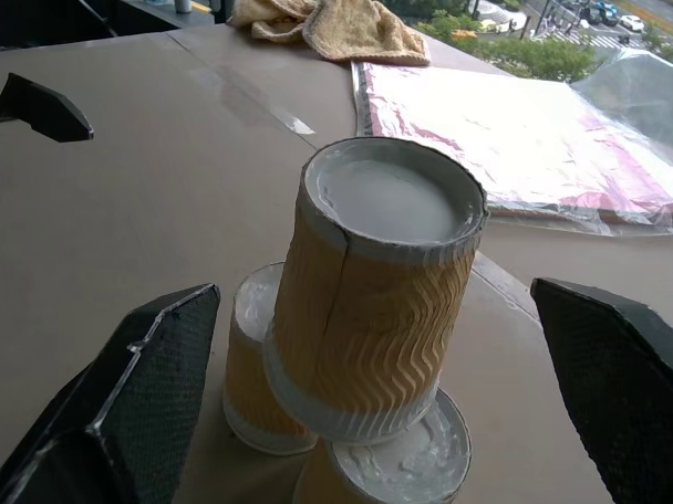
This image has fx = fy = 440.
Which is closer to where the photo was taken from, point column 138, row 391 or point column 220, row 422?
It looks like point column 138, row 391 is nearer.
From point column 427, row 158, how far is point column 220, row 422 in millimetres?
About 180 mm apart.
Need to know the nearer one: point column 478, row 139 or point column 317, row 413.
Point column 317, row 413 is closer to the camera.
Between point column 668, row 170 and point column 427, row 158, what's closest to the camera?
Point column 427, row 158 is nearer.
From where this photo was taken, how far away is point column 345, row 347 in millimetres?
The camera is 119 mm from point column 345, row 347.
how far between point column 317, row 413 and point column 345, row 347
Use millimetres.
~31 mm
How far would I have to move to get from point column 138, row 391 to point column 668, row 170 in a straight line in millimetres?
469 mm
